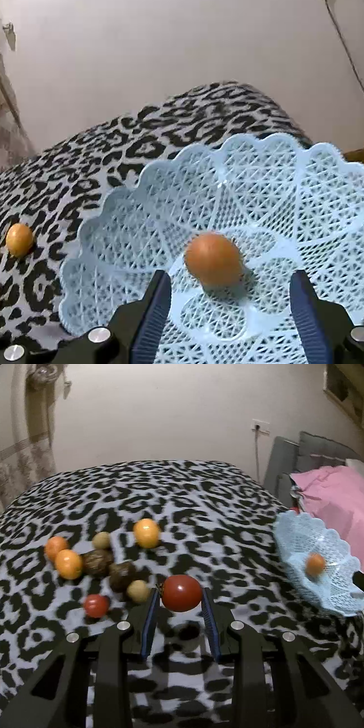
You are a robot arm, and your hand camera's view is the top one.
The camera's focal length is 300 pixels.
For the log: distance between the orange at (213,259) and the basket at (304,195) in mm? ~92 millimeters
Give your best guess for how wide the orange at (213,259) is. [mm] ~36 millimeters
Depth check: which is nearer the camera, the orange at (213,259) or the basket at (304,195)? the orange
